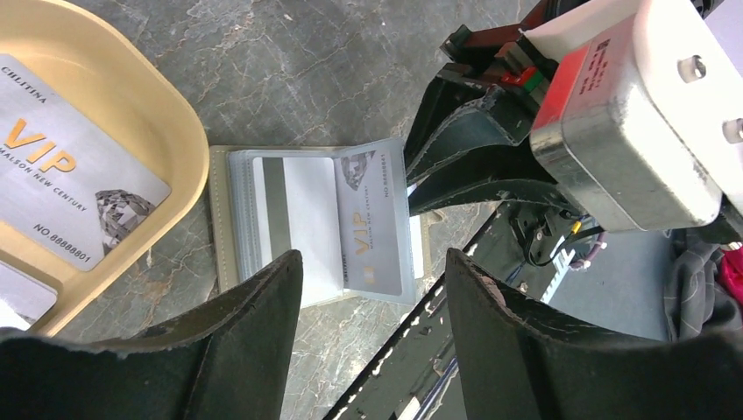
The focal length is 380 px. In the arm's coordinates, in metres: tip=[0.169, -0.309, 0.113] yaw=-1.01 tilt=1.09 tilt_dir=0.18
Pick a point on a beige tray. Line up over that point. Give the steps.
Beige tray: pixel (68, 45)
Where the gripper would land: (277, 253)
Gap right in the picture ~ -0.104 m
Gap up in the picture ~ 0.092 m
Picture right, in the arm's axes = (cos(yaw), sin(yaw)) = (cos(-1.01), sin(-1.01)) = (0.532, -0.847)
Picture up, in the arm's axes = (-sin(yaw), cos(yaw)) = (0.847, 0.532)
Move = gap right * picture right + gap up * picture up = -0.104 * (0.532, -0.847) + 0.092 * (0.847, 0.532) = (0.023, 0.137) m
Target = tip + move = (0.169, -0.309) + (0.023, 0.137) = (0.192, -0.172) m
Distance to move = sqrt(0.023**2 + 0.137**2) = 0.139 m
Already lined up (within 0.02 m)? 0.139 >= 0.02, so no
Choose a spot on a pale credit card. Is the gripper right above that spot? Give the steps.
Pale credit card: pixel (83, 192)
Where the gripper would land: (277, 253)
Gap right in the picture ~ -0.096 m
Gap up in the picture ~ 0.030 m
Picture right, in the arm's axes = (cos(yaw), sin(yaw)) = (cos(-1.01), sin(-1.01)) = (0.532, -0.847)
Picture up, in the arm's axes = (-sin(yaw), cos(yaw)) = (0.847, 0.532)
Move = gap right * picture right + gap up * picture up = -0.096 * (0.532, -0.847) + 0.030 * (0.847, 0.532) = (-0.026, 0.097) m
Target = tip + move = (0.169, -0.309) + (-0.026, 0.097) = (0.143, -0.212) m
Distance to move = sqrt((-0.026)**2 + 0.097**2) = 0.100 m
Lined up (within 0.02 m)? 0.100 >= 0.02, so no
